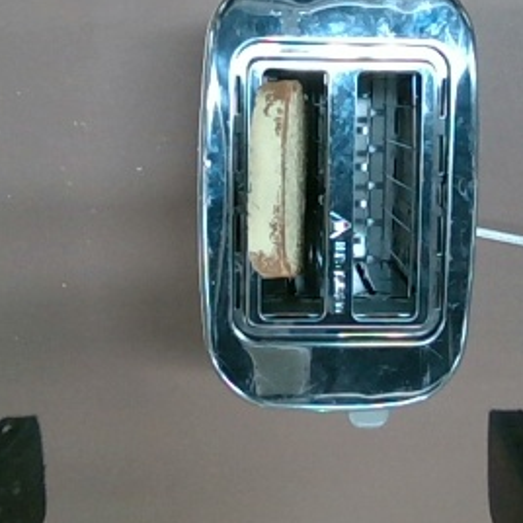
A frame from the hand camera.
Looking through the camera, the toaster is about 16.3 inches away.
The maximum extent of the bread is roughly 3.9 inches.
